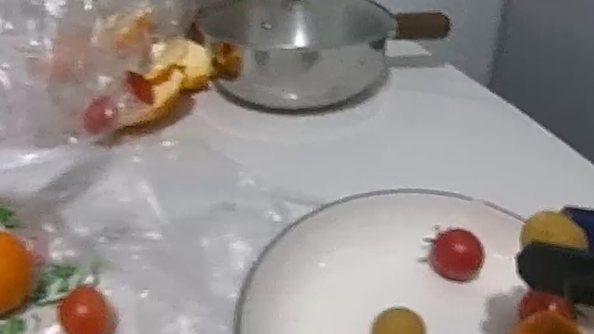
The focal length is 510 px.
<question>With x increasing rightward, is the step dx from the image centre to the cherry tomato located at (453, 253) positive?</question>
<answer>yes</answer>
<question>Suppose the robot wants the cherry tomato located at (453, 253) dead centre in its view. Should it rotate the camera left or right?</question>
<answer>right</answer>
